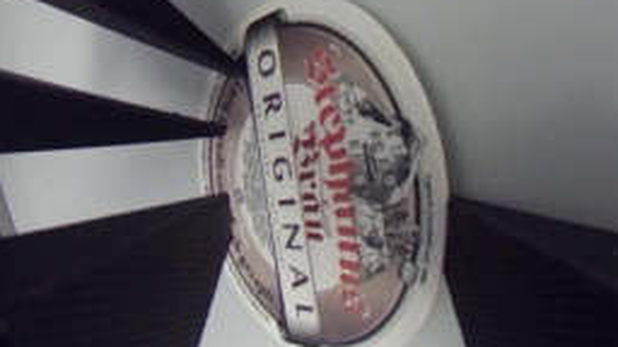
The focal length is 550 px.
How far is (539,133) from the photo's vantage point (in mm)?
97

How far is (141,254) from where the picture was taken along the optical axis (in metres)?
0.086

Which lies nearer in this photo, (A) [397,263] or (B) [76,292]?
(B) [76,292]

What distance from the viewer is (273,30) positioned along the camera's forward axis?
140 millimetres

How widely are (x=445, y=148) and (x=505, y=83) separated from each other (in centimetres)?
2.0

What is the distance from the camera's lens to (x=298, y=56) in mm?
135

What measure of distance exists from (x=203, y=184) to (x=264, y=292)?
0.137ft

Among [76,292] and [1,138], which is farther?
[1,138]

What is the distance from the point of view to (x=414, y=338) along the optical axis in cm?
12.8

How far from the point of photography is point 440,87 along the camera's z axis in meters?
0.111

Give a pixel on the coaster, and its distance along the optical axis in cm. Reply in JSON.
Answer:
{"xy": [312, 150], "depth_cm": 13.5}

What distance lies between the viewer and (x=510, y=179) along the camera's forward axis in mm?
103

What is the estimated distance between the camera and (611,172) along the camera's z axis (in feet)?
0.288

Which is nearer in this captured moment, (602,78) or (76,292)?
(76,292)

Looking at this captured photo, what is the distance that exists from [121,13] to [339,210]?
0.071m

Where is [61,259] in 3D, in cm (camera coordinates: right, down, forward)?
(-3.4, 1.3, 7.2)

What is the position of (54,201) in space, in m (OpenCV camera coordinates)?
(-0.161, 0.023, 0.323)
